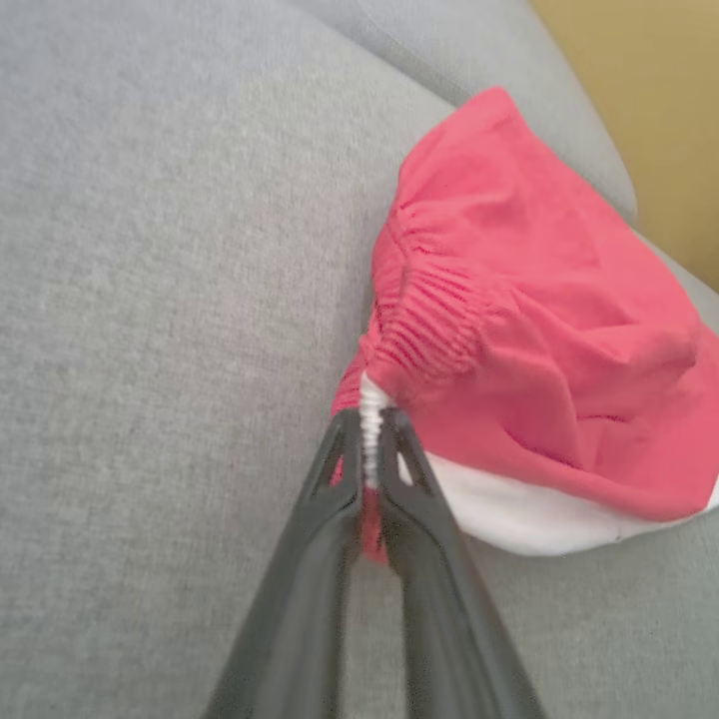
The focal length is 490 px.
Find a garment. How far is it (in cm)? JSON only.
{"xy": [560, 450], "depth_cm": 16.1}
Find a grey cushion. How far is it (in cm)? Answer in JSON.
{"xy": [63, 188], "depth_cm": 14.5}
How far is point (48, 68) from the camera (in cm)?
16.5
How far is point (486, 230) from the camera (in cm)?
18.5
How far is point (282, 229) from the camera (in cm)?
18.6
